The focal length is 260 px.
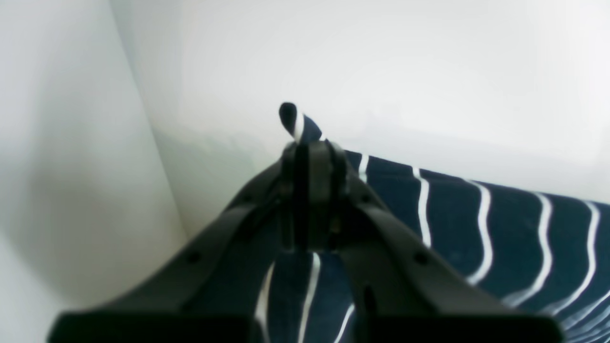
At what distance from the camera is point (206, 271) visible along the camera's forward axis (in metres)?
0.06
